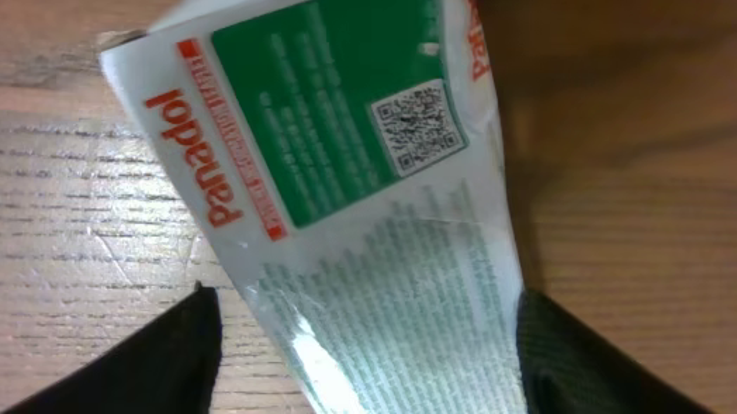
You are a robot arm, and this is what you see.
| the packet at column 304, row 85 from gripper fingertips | 0.054 meters. |
